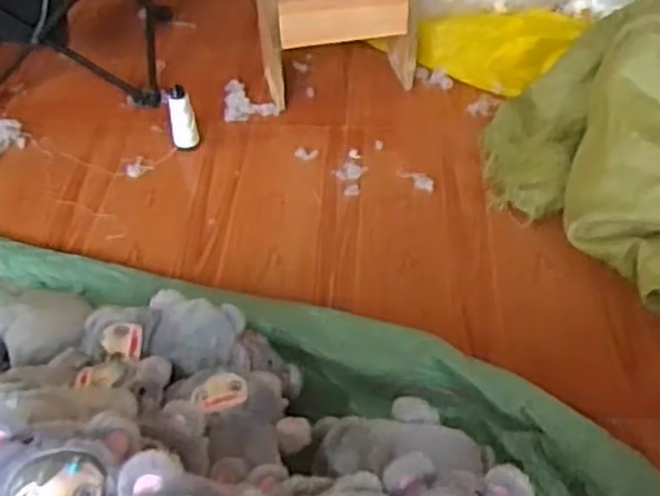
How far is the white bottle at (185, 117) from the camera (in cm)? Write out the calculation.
Edges: (174, 85), (188, 150)
True span ≈ 11.1 cm
Span in the image = √((188 - 174)² + (150 - 85)²) = 66 px
Focal length ≈ 780 px
Distance = focal length × true span / span in the image = 780 × 11.1 / 66 = 131.2 cm
